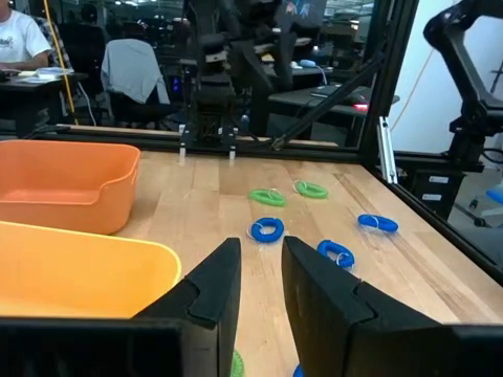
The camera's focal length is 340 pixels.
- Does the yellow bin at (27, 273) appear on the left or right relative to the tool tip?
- Left
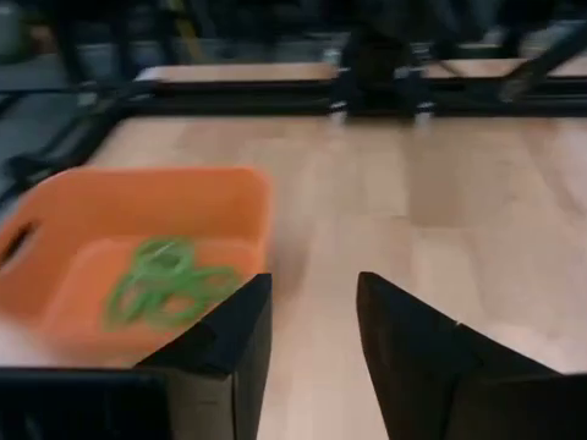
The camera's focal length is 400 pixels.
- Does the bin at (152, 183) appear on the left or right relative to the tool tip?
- Left
